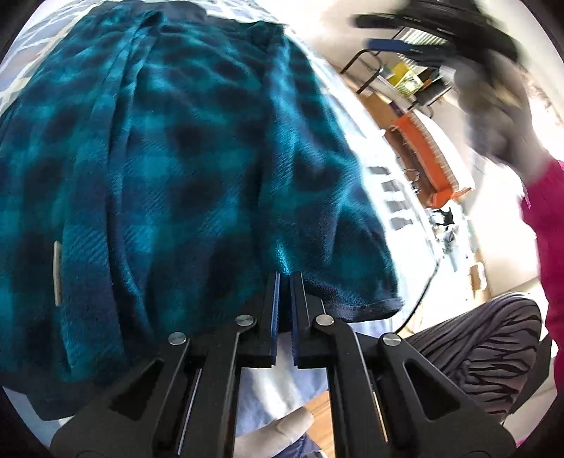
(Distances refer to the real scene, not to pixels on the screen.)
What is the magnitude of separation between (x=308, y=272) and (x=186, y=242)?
7.7cm

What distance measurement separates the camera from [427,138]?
129.6 cm

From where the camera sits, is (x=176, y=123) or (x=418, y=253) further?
(x=418, y=253)

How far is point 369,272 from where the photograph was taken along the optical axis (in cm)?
15.1

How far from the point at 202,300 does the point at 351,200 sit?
136 mm

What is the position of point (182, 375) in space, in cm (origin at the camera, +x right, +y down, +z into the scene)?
(-3.2, 4.8, 5.2)

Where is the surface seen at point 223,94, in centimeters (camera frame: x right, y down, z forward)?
(-5.7, -12.7, 17.9)

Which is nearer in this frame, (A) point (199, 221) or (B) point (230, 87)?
(A) point (199, 221)

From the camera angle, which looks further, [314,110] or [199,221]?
[314,110]

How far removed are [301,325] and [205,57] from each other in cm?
28.4

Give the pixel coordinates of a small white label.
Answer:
[56, 271]

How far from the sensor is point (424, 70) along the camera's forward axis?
158.2 centimetres

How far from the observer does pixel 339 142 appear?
20.1 centimetres

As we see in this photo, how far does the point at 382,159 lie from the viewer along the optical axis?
349 millimetres

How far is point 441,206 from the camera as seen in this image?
1298mm

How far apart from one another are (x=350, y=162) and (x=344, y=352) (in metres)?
0.17

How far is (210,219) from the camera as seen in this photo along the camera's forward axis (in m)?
0.13

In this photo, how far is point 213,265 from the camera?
0.12 metres
